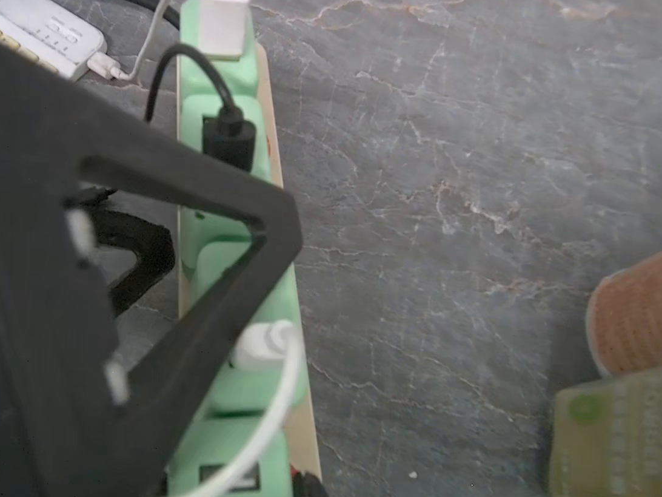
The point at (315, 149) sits 9 in from the camera.
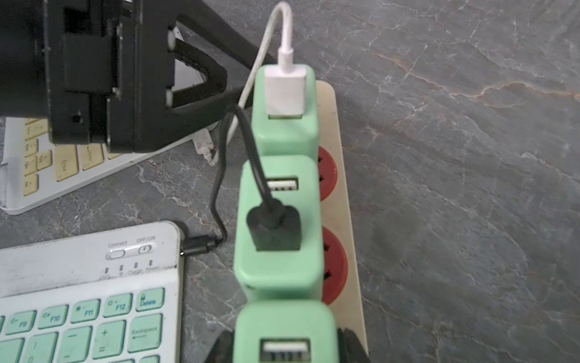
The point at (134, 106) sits 5 in from the camera.
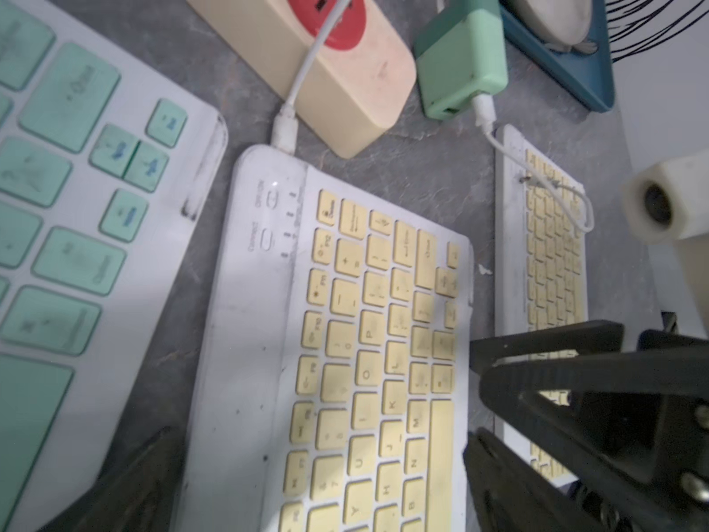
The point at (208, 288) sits 4 in from the camera.
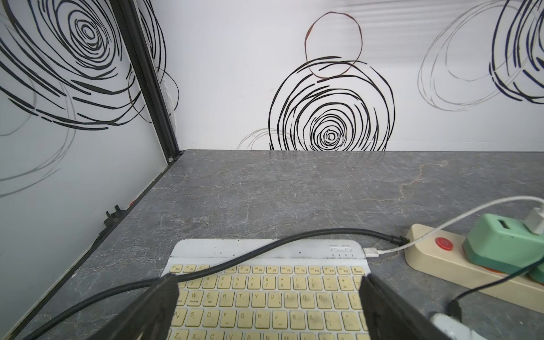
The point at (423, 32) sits 15 in from the camera.
